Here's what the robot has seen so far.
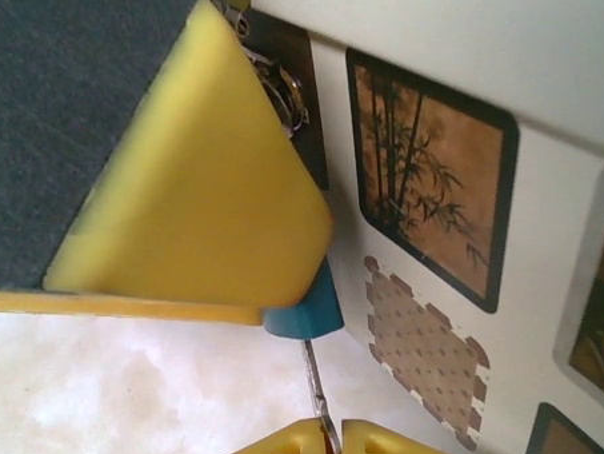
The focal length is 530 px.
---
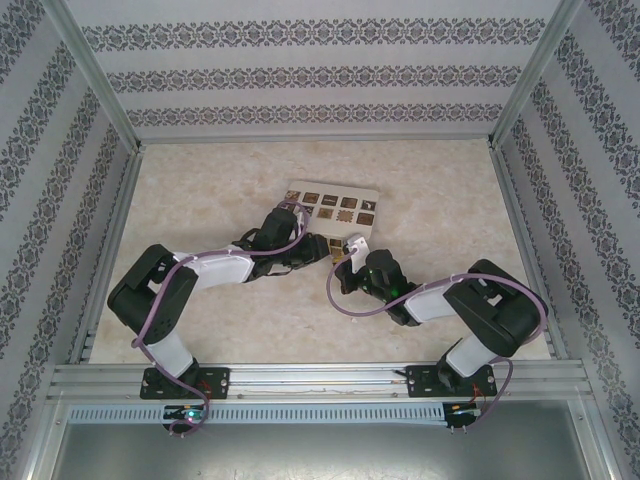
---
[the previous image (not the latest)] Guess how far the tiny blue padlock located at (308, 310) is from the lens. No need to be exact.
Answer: ~3 inches
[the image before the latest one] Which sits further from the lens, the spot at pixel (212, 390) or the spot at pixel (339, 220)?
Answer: the spot at pixel (212, 390)
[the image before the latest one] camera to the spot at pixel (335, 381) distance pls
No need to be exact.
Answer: ~6 inches
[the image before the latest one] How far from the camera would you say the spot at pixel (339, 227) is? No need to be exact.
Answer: ~4 inches
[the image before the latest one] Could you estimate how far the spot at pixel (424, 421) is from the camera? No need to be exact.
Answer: ~5 inches
